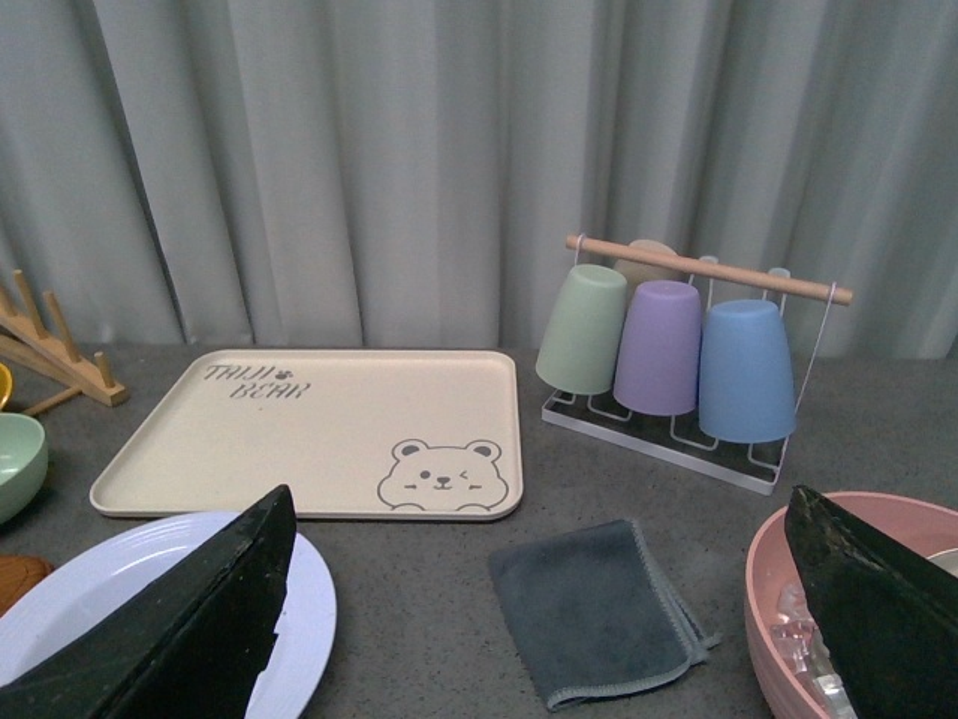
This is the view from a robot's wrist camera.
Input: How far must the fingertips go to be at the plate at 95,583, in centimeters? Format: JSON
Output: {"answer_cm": 43.9}
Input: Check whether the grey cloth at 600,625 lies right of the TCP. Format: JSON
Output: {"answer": true}
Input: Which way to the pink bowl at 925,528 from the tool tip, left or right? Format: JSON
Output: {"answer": "right"}
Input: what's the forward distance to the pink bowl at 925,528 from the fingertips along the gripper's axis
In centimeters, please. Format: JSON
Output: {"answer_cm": 20.6}
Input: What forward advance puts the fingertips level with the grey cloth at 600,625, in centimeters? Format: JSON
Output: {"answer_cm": 18.8}
